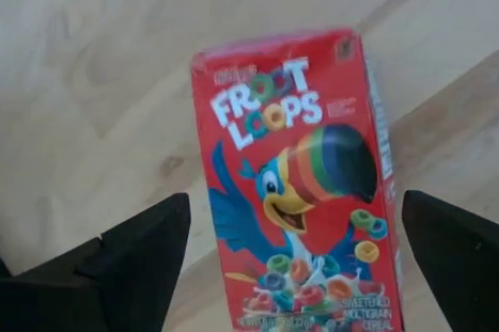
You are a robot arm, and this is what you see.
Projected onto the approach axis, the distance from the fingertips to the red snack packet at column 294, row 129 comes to 1.6 inches.
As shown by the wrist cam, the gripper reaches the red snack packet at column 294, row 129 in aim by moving up.
